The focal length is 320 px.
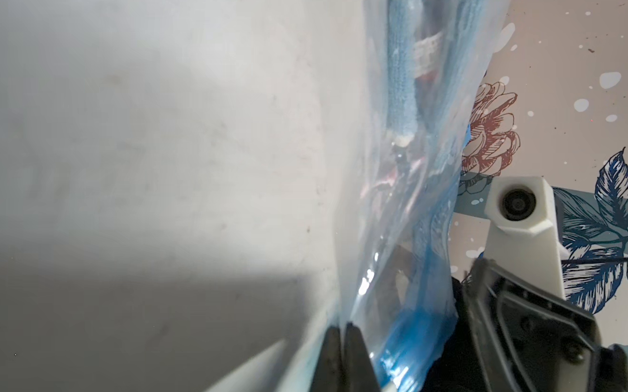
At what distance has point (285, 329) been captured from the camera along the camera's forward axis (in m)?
0.093

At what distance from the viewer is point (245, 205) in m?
0.065

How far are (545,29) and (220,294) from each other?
79.4 centimetres

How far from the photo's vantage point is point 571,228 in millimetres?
567

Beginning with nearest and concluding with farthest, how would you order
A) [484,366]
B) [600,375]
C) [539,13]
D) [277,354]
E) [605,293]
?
[277,354] → [484,366] → [600,375] → [605,293] → [539,13]

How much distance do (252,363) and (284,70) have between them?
6.4cm

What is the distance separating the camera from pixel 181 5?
0.139 feet

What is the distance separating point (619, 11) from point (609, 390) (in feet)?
2.372

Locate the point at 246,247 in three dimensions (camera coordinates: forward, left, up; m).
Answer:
(0.069, 0.014, -0.010)

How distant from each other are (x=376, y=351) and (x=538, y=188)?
0.466 feet

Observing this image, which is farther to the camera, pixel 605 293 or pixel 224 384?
pixel 605 293

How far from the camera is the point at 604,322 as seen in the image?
1.790 feet

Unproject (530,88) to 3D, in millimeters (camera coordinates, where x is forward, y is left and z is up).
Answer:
(598, -444, 205)

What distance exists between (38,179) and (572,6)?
0.838 metres

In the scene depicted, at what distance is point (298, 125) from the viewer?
0.240ft

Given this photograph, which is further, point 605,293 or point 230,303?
point 605,293

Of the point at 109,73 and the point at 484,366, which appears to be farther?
the point at 484,366

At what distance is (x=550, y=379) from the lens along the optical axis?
130 millimetres

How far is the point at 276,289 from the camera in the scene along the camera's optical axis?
8.4cm

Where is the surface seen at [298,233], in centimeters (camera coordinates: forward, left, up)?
(8.7, 0.4, -0.9)

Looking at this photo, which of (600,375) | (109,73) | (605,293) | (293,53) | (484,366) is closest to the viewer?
(109,73)

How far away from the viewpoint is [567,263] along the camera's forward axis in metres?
0.572

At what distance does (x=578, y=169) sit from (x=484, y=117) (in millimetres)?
192
